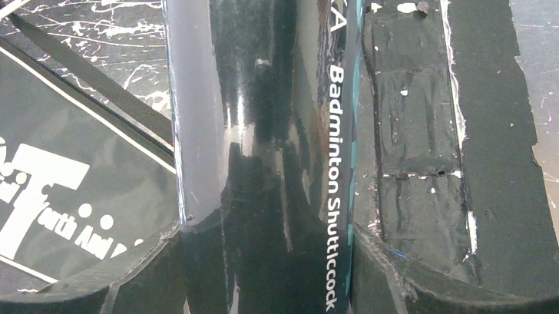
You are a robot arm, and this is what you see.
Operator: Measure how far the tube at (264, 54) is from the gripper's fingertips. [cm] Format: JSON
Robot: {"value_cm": 8.1}
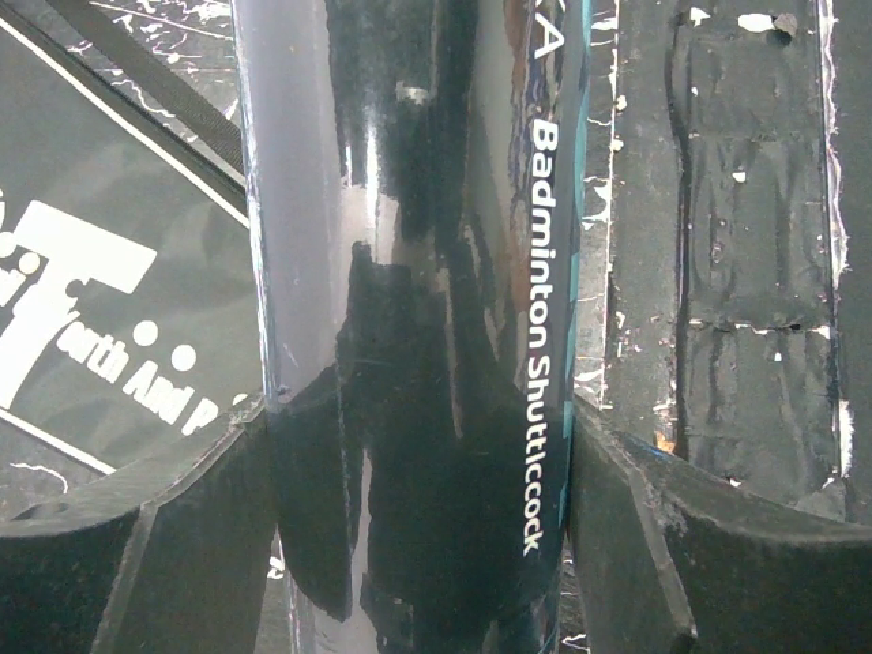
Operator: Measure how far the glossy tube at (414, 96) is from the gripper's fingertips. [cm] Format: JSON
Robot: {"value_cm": 8.2}
